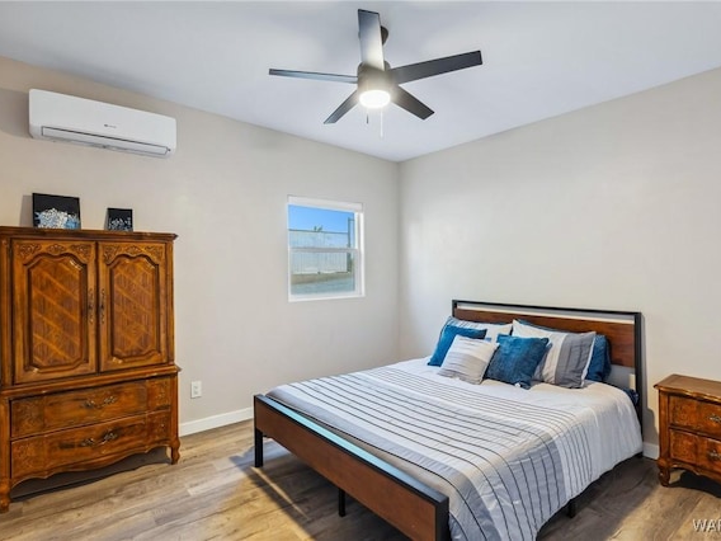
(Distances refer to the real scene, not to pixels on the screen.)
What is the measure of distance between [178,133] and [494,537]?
3.45m

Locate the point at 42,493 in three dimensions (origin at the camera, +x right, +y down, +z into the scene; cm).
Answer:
(-197, 138, 252)

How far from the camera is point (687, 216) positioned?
2833mm

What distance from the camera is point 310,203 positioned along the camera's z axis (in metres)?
4.25

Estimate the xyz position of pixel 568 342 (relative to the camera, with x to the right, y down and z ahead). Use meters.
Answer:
(1.55, 0.54, 3.06)

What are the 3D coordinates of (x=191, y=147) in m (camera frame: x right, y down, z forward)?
(-1.42, -1.03, 3.41)

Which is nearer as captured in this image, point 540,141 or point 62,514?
point 62,514

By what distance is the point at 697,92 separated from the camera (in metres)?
2.79

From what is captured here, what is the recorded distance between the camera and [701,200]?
2.78 meters

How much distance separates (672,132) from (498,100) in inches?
48.0

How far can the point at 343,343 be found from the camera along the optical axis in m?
4.49

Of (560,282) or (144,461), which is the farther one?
(560,282)

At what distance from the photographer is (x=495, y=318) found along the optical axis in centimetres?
390

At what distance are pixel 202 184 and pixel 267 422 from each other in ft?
6.67

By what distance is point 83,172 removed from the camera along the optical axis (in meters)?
2.92

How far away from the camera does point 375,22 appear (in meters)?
1.90

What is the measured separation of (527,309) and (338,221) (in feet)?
7.16

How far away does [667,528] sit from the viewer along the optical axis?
2.16 m

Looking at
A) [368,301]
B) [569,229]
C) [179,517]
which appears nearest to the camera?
[179,517]

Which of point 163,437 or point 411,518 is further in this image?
point 163,437

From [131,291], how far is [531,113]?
3414 mm

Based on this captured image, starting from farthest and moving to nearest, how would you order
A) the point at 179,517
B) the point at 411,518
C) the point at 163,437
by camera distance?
the point at 163,437 → the point at 179,517 → the point at 411,518

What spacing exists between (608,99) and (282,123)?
2.70m
